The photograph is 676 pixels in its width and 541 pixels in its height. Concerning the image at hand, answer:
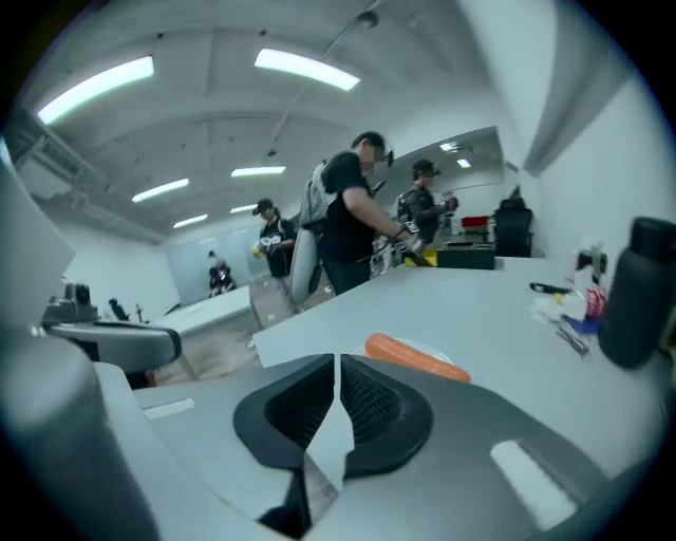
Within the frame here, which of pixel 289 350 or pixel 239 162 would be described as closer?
pixel 289 350

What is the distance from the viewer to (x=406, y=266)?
772 mm

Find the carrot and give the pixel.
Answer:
(417, 357)

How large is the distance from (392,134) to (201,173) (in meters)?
4.533

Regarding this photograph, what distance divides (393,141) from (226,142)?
3299 millimetres

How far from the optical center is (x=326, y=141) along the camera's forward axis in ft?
10.891

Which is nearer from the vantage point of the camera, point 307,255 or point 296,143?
point 307,255

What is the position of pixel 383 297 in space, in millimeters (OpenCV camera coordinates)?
(149, 86, 507)

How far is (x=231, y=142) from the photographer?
2418 mm

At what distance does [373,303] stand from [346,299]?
10.9 cm

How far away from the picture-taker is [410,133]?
200.9 cm

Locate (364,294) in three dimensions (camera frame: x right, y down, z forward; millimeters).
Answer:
(95, 83, 567)

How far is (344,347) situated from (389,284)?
0.353 m

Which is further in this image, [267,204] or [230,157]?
[230,157]

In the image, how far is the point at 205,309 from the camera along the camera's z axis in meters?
0.840

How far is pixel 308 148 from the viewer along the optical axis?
137.11 inches

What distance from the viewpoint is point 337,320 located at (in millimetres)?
434

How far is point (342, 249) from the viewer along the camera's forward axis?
2.639 feet
